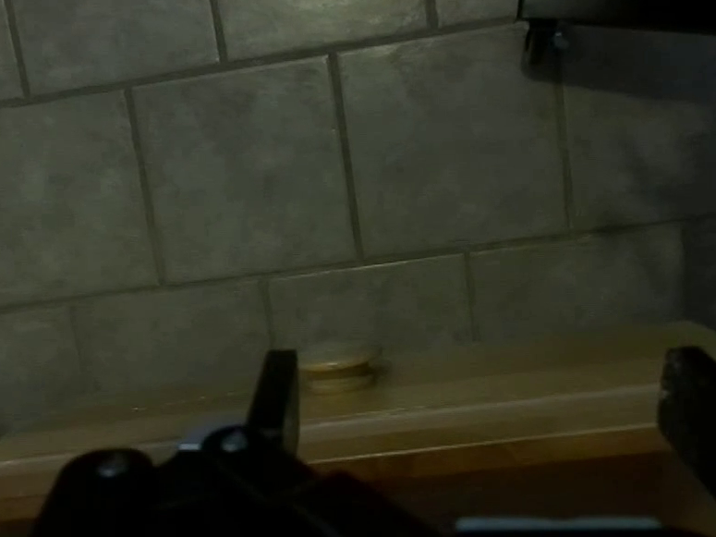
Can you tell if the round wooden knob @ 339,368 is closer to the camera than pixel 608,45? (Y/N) Y.
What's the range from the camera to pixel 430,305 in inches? 39.5 in.
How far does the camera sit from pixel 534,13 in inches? 32.6 in.
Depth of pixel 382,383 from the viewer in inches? 12.5 in.
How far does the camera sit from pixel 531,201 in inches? 38.2 in.
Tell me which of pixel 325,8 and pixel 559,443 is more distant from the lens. Pixel 325,8.
